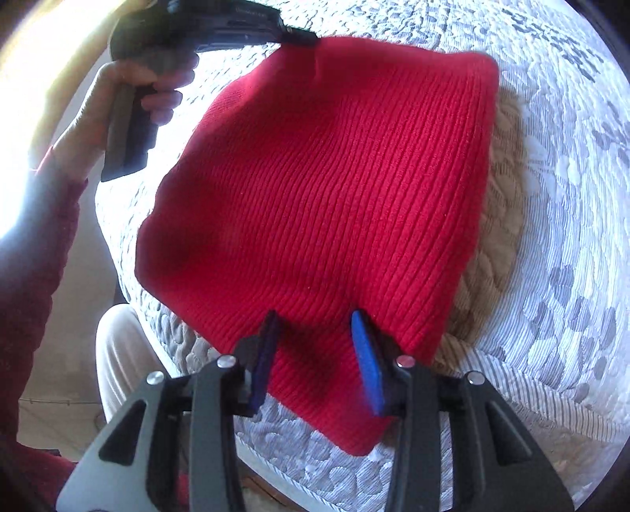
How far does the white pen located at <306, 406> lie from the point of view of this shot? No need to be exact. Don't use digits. No white pen in view.
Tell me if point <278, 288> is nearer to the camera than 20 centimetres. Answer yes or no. Yes.
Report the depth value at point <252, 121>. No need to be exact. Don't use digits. Fourteen centimetres.
